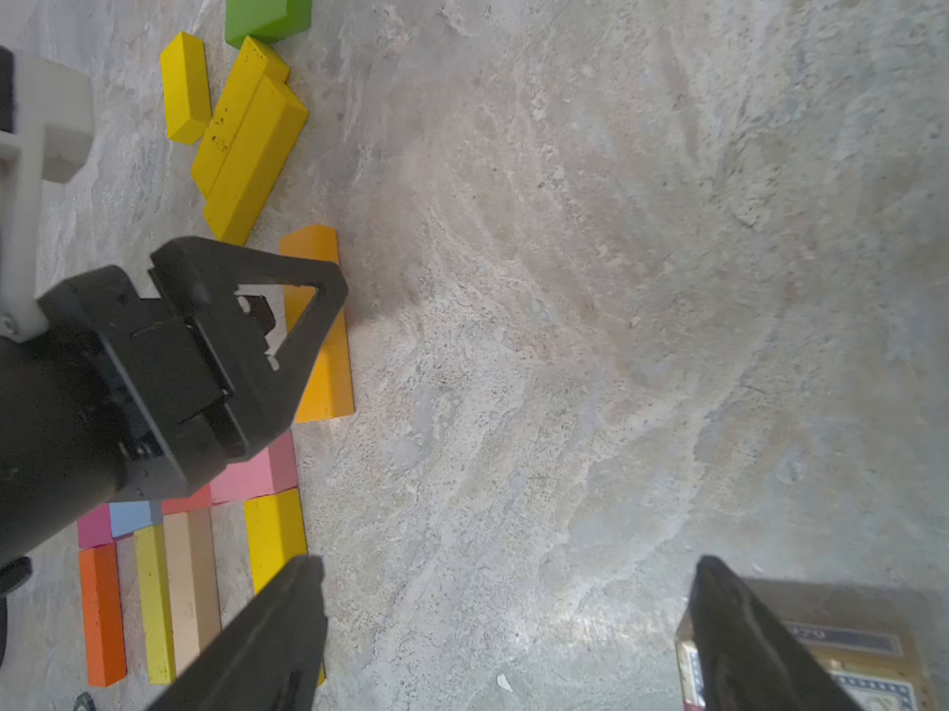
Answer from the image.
**Is the short green block near (x=267, y=3) still farther away than 0.1 m along the line the tool tip is pointing? True or false?**
true

**sideways and vertical correction to aim the gripper at the short green block near (x=267, y=3)? Answer in m. No need to be exact. Number only. Count right and down as positive.**
-0.13, -0.10

**Is the target, the long yellow block near (x=153, y=536), left or right of where the fingers are?**
left

**Could you work out how far sideways the hand must move to line up with the small yellow block near (x=183, y=59)? Answer in m. No need to be exact. Number only. Positive means right.**
-0.21

